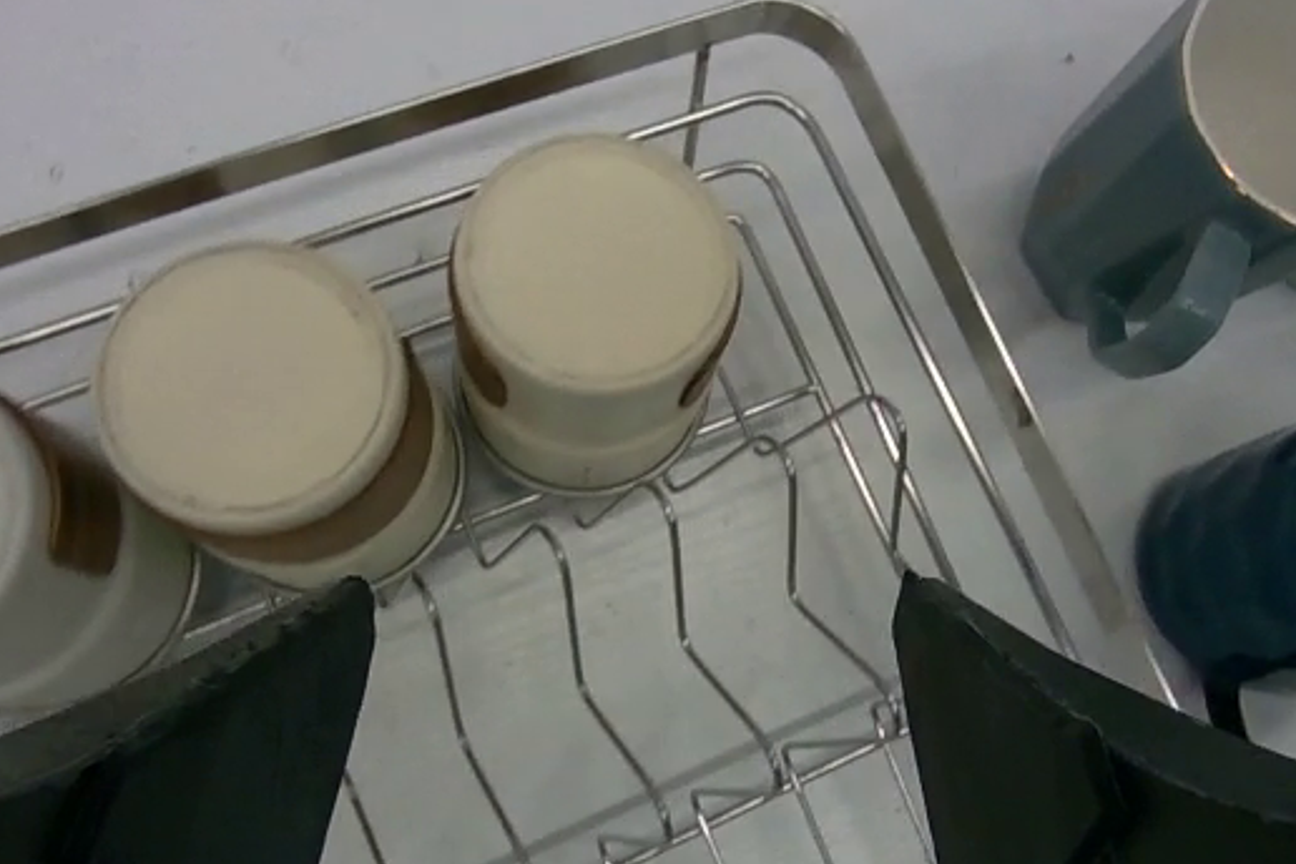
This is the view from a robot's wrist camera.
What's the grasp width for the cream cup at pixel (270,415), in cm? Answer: 5.9 cm
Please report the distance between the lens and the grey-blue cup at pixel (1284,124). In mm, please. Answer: 277 mm
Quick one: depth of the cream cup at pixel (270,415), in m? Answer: 0.201 m
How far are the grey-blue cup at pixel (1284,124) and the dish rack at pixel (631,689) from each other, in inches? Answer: 10.0 in
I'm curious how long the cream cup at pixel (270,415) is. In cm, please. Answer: 9.7 cm
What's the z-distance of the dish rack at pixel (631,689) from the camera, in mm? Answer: 311 mm
